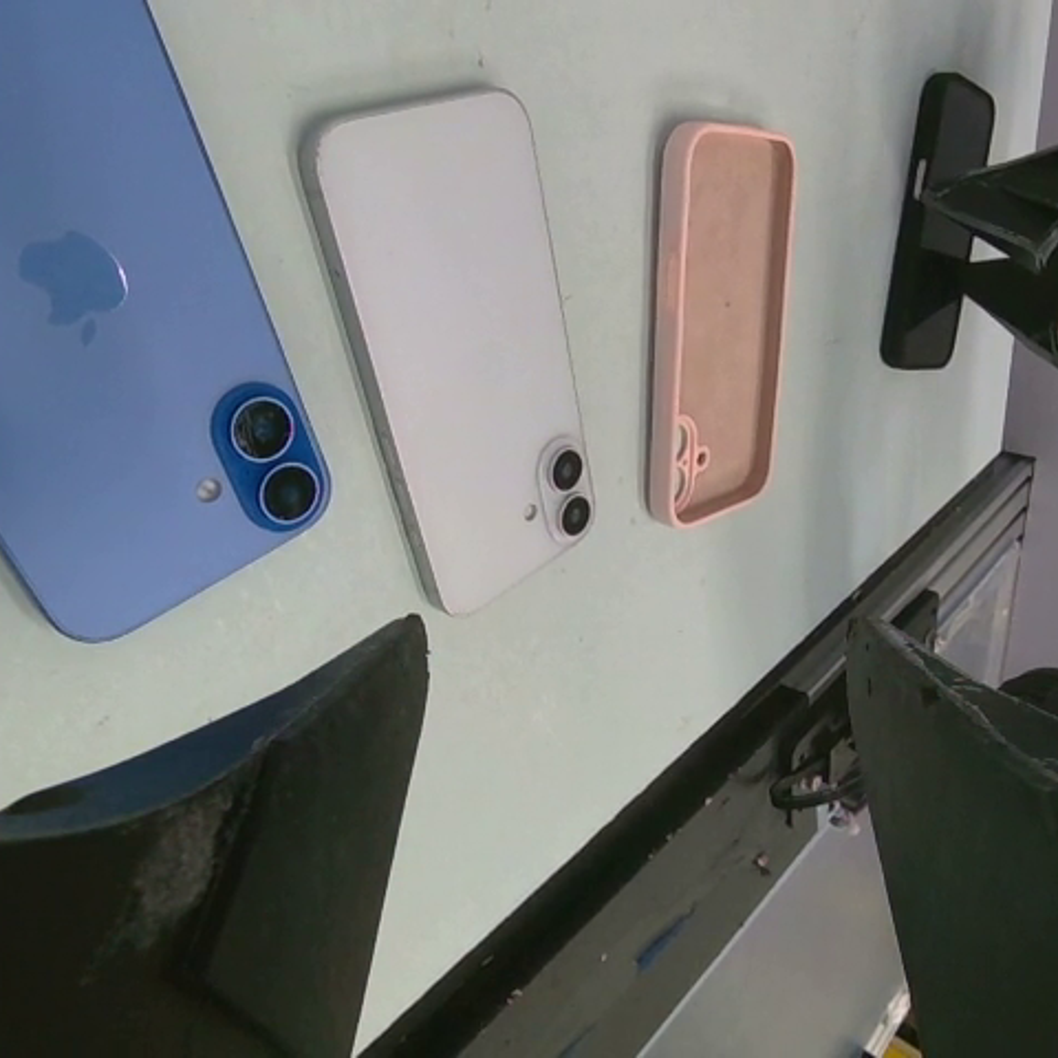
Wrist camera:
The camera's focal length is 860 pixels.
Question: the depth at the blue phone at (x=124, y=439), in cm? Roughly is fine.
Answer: Roughly 18 cm.

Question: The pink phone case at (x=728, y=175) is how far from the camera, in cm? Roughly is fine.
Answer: Roughly 32 cm.

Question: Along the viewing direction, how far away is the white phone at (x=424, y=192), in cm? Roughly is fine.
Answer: Roughly 22 cm.

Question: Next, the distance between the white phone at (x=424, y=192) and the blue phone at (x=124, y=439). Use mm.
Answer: Roughly 97 mm.

